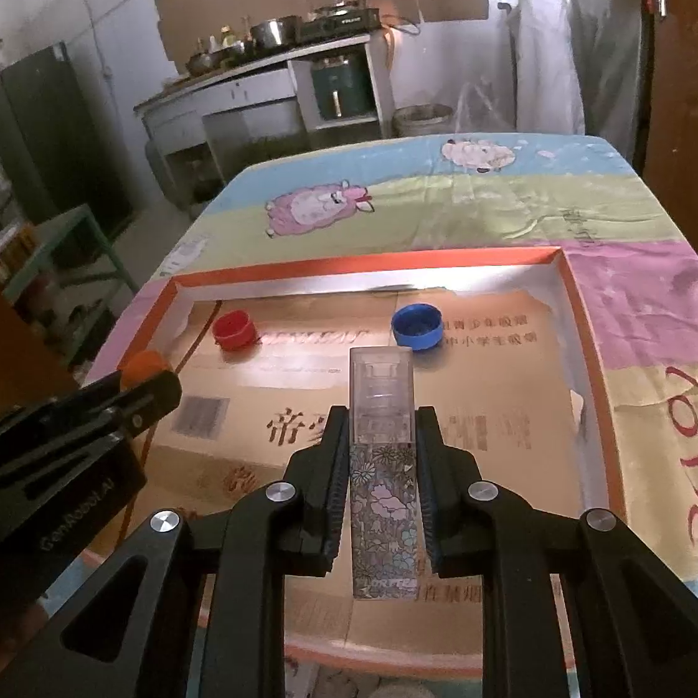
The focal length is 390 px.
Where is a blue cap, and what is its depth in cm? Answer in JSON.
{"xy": [418, 325], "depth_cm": 22.5}
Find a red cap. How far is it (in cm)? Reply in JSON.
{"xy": [235, 329], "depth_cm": 26.0}
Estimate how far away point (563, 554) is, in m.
0.058
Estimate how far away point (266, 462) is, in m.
0.189
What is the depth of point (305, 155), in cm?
51.6
